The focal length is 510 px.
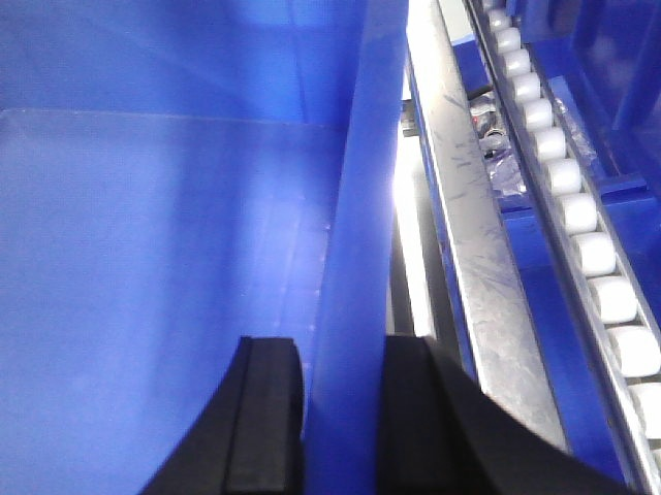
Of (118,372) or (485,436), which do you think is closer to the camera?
(485,436)

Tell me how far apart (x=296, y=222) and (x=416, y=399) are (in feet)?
0.779

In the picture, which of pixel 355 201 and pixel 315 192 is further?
pixel 315 192

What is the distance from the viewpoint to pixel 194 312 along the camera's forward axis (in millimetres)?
290

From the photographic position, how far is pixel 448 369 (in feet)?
0.313

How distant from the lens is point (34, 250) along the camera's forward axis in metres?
0.321

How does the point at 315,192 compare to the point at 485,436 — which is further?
the point at 315,192

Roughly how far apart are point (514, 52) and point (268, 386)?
1.636ft

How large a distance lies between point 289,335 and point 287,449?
0.711 ft

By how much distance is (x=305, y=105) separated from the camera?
1.105ft

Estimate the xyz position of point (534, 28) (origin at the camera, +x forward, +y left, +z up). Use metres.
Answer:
(0.496, -0.196, 0.195)

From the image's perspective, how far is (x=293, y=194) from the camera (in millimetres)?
330

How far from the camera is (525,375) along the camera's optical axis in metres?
0.278

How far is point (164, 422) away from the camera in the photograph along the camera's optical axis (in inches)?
10.31

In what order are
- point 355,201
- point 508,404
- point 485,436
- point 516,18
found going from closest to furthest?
1. point 485,436
2. point 355,201
3. point 508,404
4. point 516,18

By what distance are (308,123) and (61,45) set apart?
161 mm

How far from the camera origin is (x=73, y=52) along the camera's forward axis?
1.073 ft

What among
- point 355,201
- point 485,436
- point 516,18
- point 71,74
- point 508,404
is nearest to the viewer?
point 485,436

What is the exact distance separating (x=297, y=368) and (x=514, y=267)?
251 mm

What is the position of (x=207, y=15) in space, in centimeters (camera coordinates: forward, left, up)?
(28.5, 6.7, 11.9)

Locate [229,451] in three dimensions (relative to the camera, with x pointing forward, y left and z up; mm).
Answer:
(75, 15, -32)

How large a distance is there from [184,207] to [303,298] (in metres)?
0.095

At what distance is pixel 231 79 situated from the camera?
1.076ft
